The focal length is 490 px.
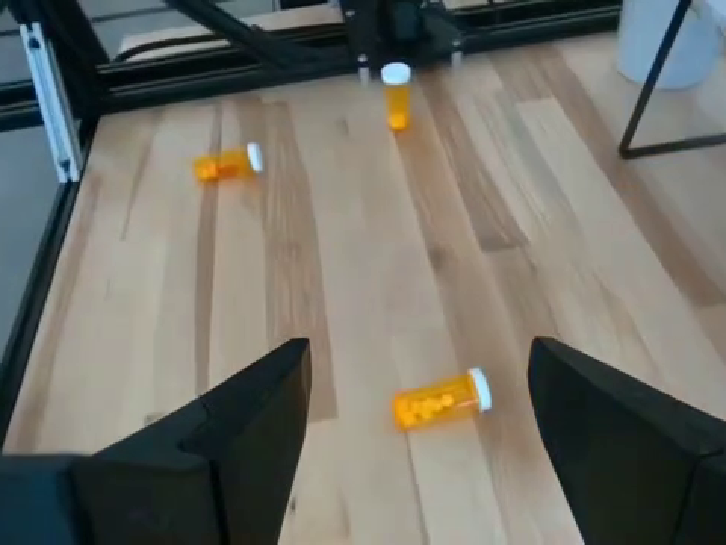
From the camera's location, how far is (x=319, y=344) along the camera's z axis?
36.8 centimetres

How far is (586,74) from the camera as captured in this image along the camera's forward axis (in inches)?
20.86

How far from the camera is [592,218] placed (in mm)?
411

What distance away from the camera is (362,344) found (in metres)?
0.36

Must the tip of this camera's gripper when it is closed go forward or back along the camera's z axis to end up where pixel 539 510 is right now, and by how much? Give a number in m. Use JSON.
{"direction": "forward", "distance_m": 0.177}

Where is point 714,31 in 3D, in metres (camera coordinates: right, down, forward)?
(0.235, -0.161, 0.318)

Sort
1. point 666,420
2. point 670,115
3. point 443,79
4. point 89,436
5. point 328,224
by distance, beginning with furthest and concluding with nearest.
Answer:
point 443,79 > point 670,115 > point 328,224 > point 89,436 > point 666,420

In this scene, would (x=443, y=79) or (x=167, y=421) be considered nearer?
(x=167, y=421)

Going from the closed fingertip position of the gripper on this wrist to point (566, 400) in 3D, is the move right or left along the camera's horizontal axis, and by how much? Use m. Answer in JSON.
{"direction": "right", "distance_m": 0.023}

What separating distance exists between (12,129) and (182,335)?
0.38 metres

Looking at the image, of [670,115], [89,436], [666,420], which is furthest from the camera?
[670,115]

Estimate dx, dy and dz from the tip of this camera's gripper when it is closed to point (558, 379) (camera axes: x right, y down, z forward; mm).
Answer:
(22, 1, -20)

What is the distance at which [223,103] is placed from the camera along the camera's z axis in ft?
1.86

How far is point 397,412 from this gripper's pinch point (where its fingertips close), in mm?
218

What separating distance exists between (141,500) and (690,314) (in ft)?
1.31

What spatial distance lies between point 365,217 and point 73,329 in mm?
257

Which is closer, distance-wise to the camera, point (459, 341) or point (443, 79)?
point (459, 341)

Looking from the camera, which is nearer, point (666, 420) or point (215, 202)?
point (666, 420)

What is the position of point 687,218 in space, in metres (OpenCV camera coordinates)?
(0.272, -0.045, 0.400)

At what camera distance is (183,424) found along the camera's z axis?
2.60 inches

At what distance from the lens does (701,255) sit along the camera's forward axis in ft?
1.24

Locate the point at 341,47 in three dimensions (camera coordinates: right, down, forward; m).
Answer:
(-0.025, -0.260, 0.568)

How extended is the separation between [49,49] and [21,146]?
0.12 meters

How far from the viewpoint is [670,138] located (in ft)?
1.50

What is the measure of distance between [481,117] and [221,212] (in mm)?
279

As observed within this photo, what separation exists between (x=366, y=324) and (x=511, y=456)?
0.14 meters

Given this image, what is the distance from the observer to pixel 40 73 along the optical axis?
1.626 feet
